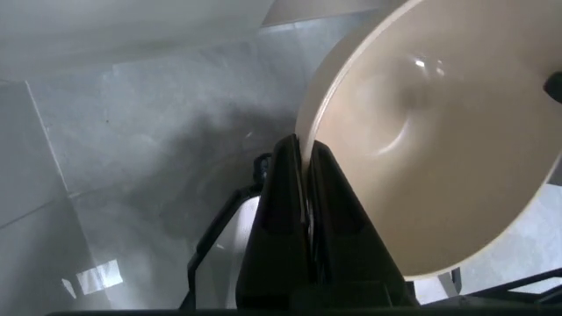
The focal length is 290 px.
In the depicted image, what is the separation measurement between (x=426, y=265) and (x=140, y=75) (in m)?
0.609

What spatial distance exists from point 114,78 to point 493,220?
0.644 m

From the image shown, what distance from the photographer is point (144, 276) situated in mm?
684

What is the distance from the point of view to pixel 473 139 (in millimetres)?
176

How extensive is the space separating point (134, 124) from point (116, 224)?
0.230 meters

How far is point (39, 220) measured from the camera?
49.1cm

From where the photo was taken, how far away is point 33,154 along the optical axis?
1.672 feet

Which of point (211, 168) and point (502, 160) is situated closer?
point (502, 160)

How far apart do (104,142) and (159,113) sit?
127 millimetres

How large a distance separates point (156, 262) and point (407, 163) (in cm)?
67.3

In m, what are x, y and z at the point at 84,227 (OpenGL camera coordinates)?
(-0.431, -0.142, -0.617)

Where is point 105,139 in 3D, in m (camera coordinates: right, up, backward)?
(-0.366, 0.049, -0.588)

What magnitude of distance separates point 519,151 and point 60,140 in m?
0.709

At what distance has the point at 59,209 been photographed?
55.0cm

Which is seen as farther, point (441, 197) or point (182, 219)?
point (182, 219)

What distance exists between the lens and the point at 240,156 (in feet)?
2.220

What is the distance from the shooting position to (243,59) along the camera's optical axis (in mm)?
631

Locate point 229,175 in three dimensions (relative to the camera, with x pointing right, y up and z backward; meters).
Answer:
(-0.123, -0.030, -0.679)

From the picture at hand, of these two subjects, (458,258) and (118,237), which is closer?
(458,258)

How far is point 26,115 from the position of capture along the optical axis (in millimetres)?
515

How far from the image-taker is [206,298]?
1.485 feet
